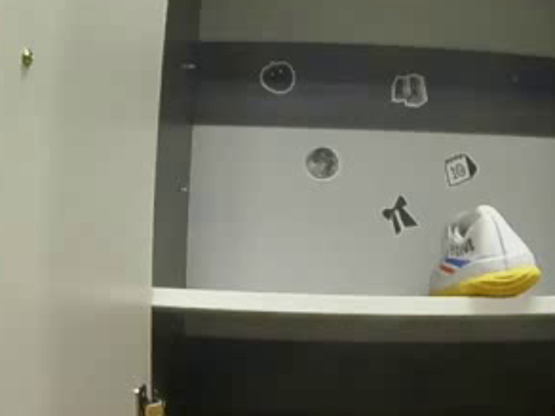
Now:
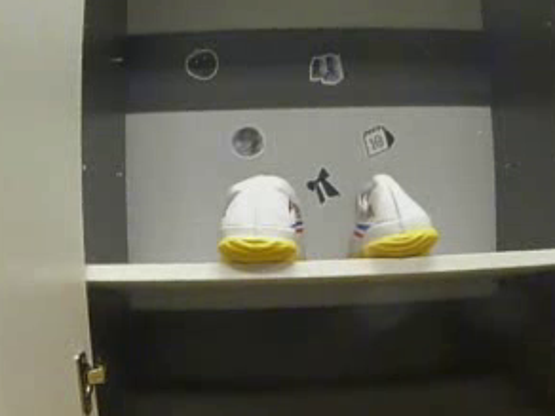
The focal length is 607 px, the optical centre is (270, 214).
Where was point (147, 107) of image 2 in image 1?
[217, 119]
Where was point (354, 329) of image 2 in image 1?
[423, 369]
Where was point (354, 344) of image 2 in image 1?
[421, 386]
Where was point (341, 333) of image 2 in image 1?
[408, 373]
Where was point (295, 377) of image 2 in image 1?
out of view
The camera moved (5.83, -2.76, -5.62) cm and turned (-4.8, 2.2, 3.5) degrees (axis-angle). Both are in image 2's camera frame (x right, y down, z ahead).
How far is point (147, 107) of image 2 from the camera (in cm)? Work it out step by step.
In image 1: (217, 119)
Lens distortion: too large to triangulate
Depth by eye ≈ 73.6 cm
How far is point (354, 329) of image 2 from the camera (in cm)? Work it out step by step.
In image 1: (423, 369)
Lens distortion: too large to triangulate
Depth by eye ≈ 77.4 cm
